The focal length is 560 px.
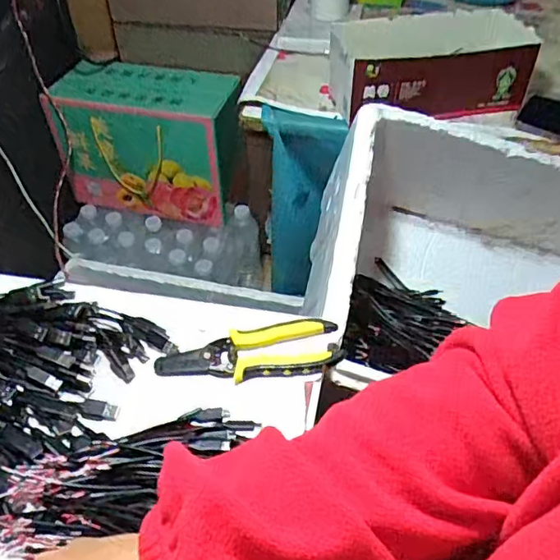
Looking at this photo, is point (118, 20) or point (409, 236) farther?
point (118, 20)

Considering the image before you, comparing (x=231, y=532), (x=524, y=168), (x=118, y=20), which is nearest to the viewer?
(x=231, y=532)

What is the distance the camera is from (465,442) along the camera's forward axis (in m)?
0.28

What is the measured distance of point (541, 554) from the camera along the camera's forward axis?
0.776 ft

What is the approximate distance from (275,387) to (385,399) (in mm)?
202

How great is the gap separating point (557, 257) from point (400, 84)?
36.7 centimetres

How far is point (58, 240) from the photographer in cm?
99.9

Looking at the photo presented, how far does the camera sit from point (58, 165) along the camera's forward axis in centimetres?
103.9

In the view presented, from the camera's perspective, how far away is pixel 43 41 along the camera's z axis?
0.91 meters

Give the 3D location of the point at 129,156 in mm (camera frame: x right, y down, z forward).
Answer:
(-272, -223, 1002)

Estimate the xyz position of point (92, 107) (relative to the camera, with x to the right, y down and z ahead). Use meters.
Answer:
(-0.313, -0.288, 0.927)

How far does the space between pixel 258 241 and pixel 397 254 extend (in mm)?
373

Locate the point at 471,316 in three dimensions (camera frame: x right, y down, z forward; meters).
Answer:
(0.301, 0.057, 0.873)

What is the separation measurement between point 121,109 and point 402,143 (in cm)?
49.1

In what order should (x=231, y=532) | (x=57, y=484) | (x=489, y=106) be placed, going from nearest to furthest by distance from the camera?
(x=231, y=532), (x=57, y=484), (x=489, y=106)

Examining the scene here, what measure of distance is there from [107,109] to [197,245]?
0.28 meters

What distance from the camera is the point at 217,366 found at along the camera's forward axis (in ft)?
1.65

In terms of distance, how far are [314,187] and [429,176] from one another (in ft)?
0.62

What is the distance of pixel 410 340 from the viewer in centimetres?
64.5

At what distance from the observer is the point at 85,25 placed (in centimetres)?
105.3

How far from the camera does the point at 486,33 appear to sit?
0.76 m

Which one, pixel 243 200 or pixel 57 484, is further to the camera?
pixel 243 200

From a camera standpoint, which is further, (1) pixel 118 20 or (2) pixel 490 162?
(1) pixel 118 20
